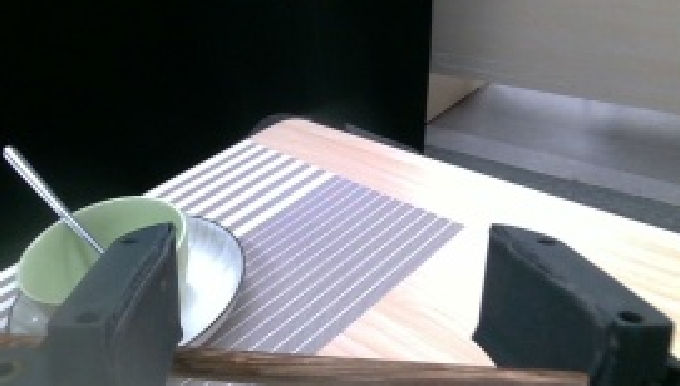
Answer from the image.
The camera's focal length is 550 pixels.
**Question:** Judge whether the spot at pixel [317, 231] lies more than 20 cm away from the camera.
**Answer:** Yes

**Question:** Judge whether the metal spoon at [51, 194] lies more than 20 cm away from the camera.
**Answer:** Yes

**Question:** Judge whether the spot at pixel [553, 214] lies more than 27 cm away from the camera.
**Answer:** Yes

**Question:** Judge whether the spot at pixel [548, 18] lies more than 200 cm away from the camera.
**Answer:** No

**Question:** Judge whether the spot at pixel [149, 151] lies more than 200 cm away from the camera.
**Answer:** No

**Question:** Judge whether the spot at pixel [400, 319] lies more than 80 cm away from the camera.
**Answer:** No

